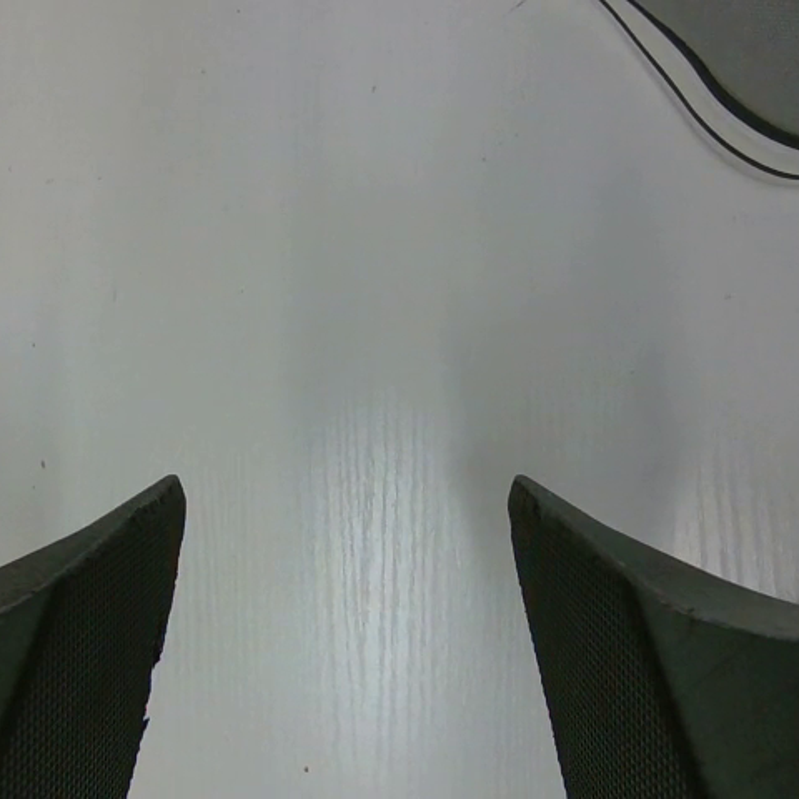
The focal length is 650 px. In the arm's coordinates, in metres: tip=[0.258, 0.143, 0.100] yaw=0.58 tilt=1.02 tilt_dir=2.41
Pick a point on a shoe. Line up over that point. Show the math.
Shoe: pixel (778, 79)
Spot straight below the gripper: (443, 483)
Gap right in the image ≈ 0.102 m
Gap up in the image ≈ 0.104 m
Image right, in the arm's axes = (cos(yaw), sin(yaw)) = (cos(0.58), sin(0.58)) = (0.836, 0.548)
Image up, in the arm's axes = (-sin(yaw), cos(yaw)) = (-0.548, 0.836)
Move = gap right × image right + gap up × image up = 0.102 × (0.836, 0.548) + 0.104 × (-0.548, 0.836) = (0.028, 0.143) m
New position = tip + move = (0.258, 0.143) + (0.028, 0.143) = (0.286, 0.286) m
Distance to move = √(0.028² + 0.143²) = 0.146 m
Lined up to begin with (within 0.02 m)? 0.146 ≥ 0.02, so no
